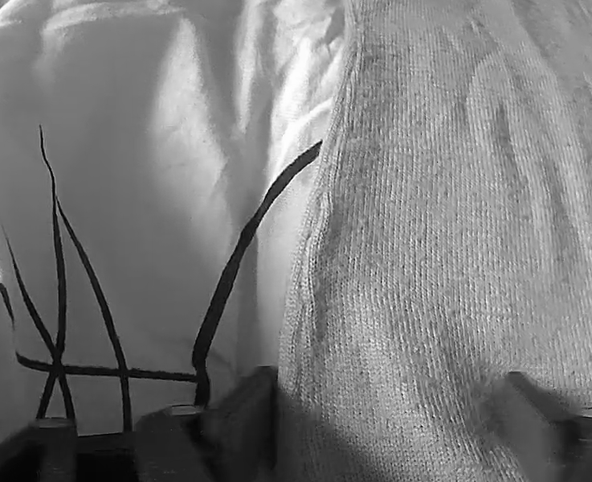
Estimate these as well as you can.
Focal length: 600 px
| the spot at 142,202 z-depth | 0.155m |
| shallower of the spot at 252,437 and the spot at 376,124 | the spot at 252,437 |
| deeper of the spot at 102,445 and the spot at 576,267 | the spot at 576,267 |
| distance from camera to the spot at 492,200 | 0.168m |
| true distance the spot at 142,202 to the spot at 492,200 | 0.099m |
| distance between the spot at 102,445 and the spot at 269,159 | 0.099m |
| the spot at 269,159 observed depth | 0.169m |
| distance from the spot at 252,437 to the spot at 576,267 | 0.106m |
